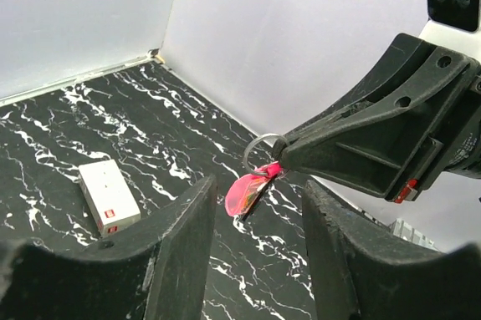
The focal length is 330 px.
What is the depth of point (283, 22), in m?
0.69
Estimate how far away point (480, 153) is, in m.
0.24
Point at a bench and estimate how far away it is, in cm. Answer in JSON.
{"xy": [50, 136], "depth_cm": 54.6}
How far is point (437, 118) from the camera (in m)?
0.20
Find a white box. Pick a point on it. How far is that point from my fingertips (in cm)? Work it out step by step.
Where the fingertips would meet: pixel (257, 188), depth: about 14.9 cm
White box: pixel (109, 195), depth: about 47.4 cm
Ahead = object depth - fingertip depth = 47.4 - 14.9 = 32.5 cm
Right of the fingertips: about -22.0 cm
Down from the fingertips: about 5.1 cm
Distance = sqrt(ahead^2 + right^2 + down^2) = sqrt(32.5^2 + (-22.0)^2 + 5.1^2) = 39.6 cm
